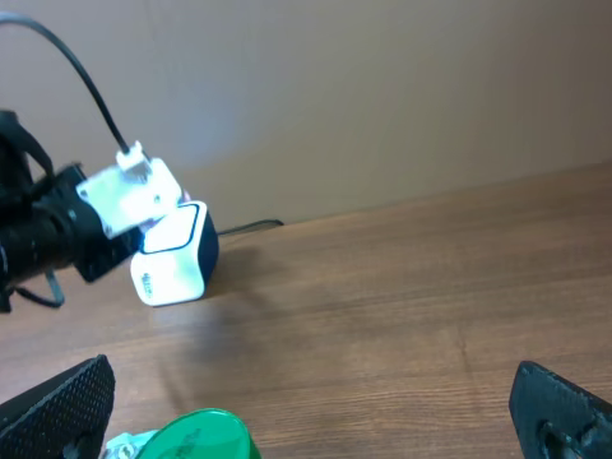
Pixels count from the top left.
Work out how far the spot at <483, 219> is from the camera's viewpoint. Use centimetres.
51.6
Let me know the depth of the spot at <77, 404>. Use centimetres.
8.1
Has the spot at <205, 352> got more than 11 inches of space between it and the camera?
yep
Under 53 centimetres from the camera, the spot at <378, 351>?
yep
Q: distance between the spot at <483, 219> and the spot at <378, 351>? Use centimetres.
25.3
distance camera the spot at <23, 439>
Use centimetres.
6.7
